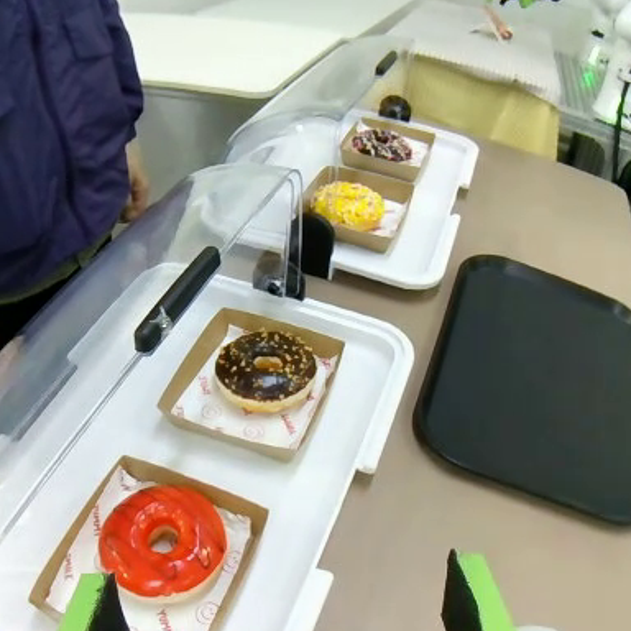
left or right: which way does the black tray located at (538, 398) go to reach the donut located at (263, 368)?
Answer: left
Robot gripper fingers open to 200 mm: is the donut narrow enough to fit between them?
Answer: Yes
